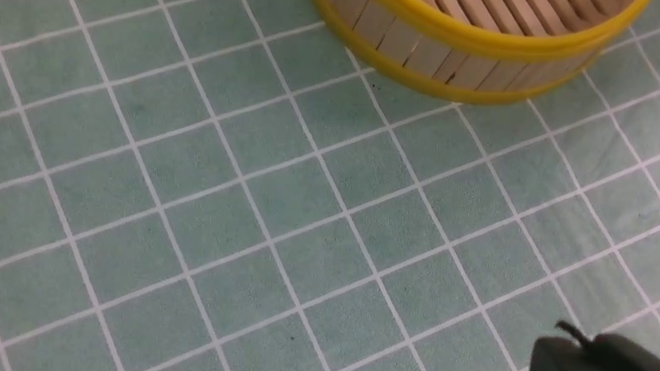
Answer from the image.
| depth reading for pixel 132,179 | 41.4cm. |
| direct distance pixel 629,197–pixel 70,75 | 35.7cm. |
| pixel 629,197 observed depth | 49.6cm. |
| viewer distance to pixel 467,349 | 42.7cm. |
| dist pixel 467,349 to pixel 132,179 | 21.2cm. |
